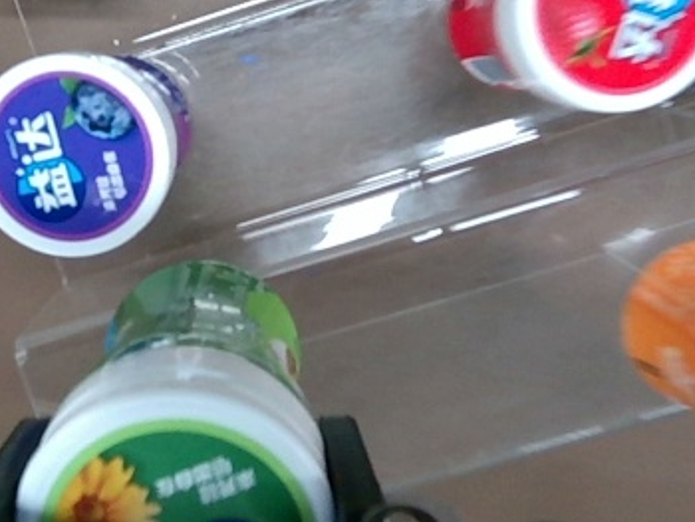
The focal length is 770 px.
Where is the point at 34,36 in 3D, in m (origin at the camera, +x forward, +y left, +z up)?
(0.341, 0.149, 0.107)

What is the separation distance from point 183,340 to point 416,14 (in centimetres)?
25.4

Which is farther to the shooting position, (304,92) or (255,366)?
(304,92)

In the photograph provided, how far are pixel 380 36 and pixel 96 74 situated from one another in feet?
0.636

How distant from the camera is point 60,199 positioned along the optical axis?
0.193 m

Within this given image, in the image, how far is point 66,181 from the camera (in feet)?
0.630

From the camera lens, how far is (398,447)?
0.259 metres

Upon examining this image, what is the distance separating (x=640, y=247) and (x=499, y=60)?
0.076 meters

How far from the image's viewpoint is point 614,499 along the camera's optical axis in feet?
1.400

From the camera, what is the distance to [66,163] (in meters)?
0.191

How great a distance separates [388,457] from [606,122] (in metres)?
0.204

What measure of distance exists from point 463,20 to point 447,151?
118 millimetres

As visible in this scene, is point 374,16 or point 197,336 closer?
point 197,336

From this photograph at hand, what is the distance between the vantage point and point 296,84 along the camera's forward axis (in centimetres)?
35.6

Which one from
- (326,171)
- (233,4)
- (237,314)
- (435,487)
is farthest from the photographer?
(435,487)

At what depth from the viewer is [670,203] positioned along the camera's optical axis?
249mm

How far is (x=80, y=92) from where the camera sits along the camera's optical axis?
7.37 inches

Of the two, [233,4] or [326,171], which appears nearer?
[233,4]

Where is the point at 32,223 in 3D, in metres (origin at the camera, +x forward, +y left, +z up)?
(0.195, 0.084, 0.010)

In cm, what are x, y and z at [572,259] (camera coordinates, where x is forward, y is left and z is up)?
(25.3, -7.0, 0.1)

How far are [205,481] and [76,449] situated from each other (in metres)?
0.021

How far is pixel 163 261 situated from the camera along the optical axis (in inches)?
14.50

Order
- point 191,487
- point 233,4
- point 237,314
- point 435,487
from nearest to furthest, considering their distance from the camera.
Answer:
point 191,487 → point 237,314 → point 233,4 → point 435,487
